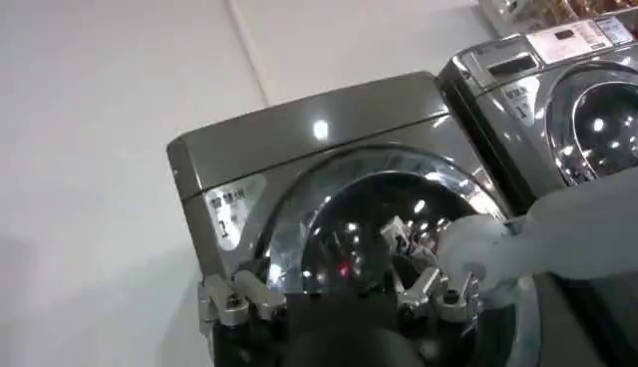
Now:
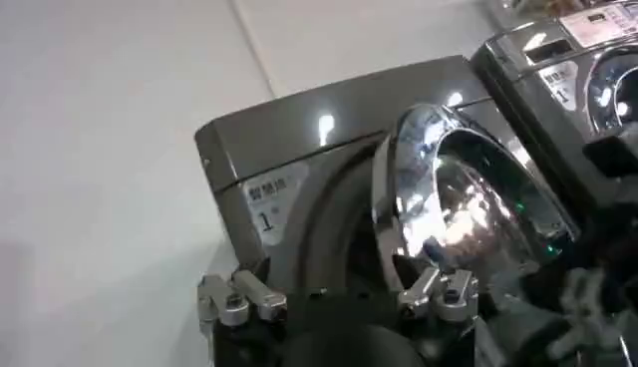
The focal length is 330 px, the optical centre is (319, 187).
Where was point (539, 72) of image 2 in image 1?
[501, 88]
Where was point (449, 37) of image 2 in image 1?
[443, 42]
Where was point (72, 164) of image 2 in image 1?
[71, 164]
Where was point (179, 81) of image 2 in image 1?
[175, 85]
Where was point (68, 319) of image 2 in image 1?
[64, 310]
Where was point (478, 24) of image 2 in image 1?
[474, 29]
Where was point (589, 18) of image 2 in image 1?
[557, 34]
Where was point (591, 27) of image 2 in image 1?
[558, 43]
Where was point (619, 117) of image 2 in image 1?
[580, 132]
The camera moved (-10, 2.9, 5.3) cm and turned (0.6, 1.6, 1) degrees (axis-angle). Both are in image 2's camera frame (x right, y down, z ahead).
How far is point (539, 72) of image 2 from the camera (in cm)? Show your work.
Same point in image 1: (501, 88)
Lens distortion: small
Without the rotation = (501, 88) rotated by (-0.6, -1.6, -1) degrees = (487, 90)
Shift in x = 487 - 539 = -52 px
Pixels from centre = 487 - 319 = 168 px
Depth = (focal length · move right - pixels from centre · move ahead) / shift = (330 · (-10) - 168 · 5.3) / (-52) = (-3300 - 890.4) / (-52) = -4190.4 / (-52) = 80.6 cm
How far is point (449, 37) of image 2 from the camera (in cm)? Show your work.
Same point in image 1: (443, 42)
Lens distortion: small
Without the rotation = (443, 42) rotated by (-0.6, -1.6, -1) degrees = (430, 45)
Shift in x = 430 - 449 = -19 px
Pixels from centre = 430 - 319 = 111 px
Depth = (focal length · move right - pixels from centre · move ahead) / shift = (330 · (-10) - 111 · 5.3) / (-19) = (-3300 - 588.3) / (-19) = -3888.3 / (-19) = 204.6 cm
